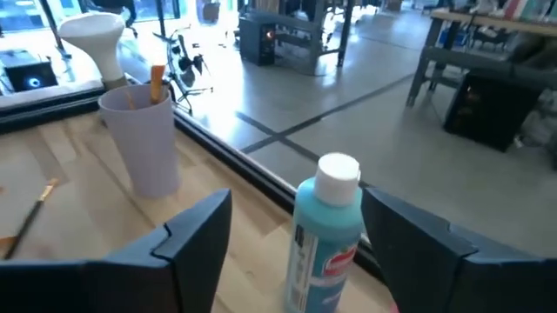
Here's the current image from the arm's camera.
how far apart the upright blue white-capped bottle @ column 326, row 235 and the lilac cup @ column 143, row 143
Answer in meters. 0.24
From this vantage point, how far off is the orange-tipped brush @ column 157, row 83, in meters? 0.30
how about the surface at column 362, row 286, is it farther than 0.4 metres from the camera No
please estimate depth for the upright blue white-capped bottle @ column 326, row 235
Answer in meters. 0.18
Does the camera see the lilac cup @ column 143, row 143 at a greater distance than the surface at column 389, row 225? Yes
